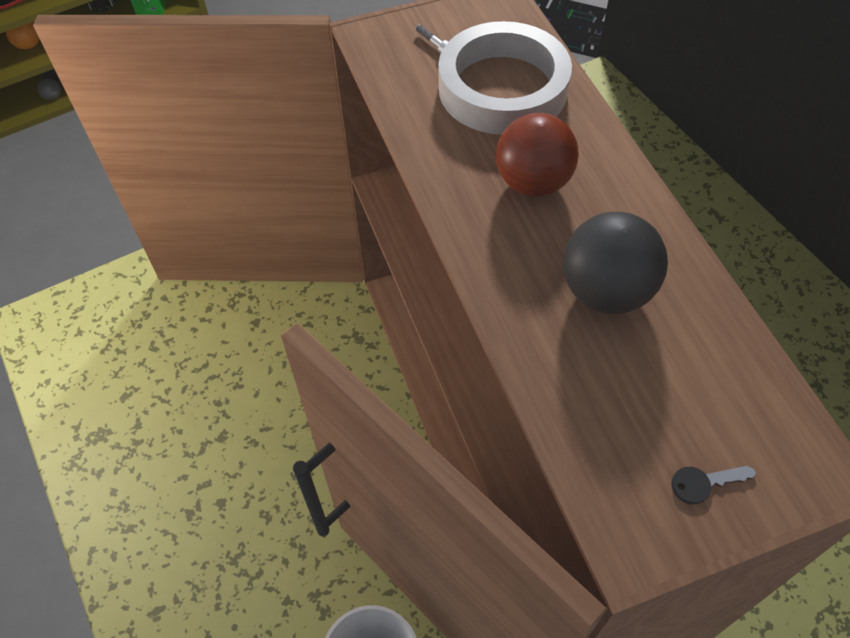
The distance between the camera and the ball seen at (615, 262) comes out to 19in.
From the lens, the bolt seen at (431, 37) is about 26in away.
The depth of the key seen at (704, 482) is 18in.
